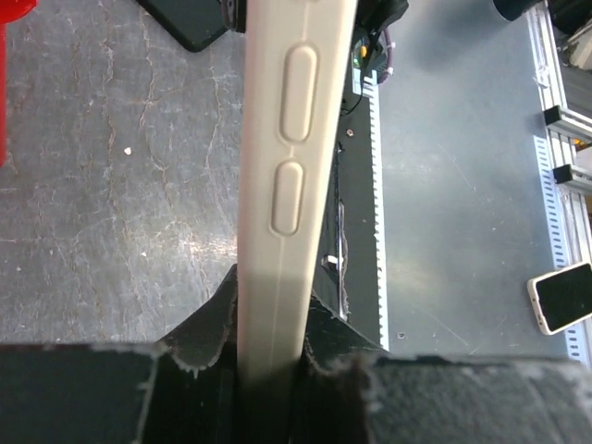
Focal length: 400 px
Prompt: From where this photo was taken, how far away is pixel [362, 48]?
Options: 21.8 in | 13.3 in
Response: 21.8 in

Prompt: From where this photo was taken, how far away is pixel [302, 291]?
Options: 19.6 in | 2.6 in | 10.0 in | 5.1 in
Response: 2.6 in

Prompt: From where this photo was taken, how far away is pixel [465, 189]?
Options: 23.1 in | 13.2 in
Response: 23.1 in

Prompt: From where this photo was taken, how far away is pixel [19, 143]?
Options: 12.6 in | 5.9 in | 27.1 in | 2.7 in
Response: 12.6 in

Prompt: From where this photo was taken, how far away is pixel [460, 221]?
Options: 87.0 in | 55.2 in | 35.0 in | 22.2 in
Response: 22.2 in

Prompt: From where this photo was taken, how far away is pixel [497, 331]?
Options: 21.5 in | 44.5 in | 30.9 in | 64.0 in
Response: 21.5 in

